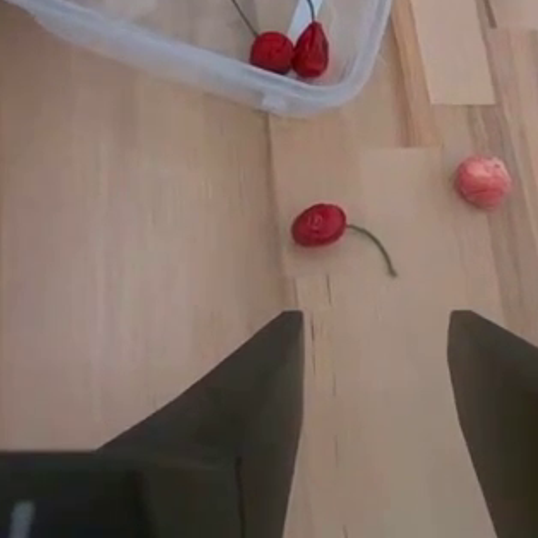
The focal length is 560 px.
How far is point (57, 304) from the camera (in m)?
0.24
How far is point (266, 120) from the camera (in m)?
0.29
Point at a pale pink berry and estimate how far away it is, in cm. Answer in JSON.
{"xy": [482, 184], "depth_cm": 29.1}
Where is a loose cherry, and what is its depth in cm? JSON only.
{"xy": [321, 225], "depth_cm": 26.0}
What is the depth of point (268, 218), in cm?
27.6
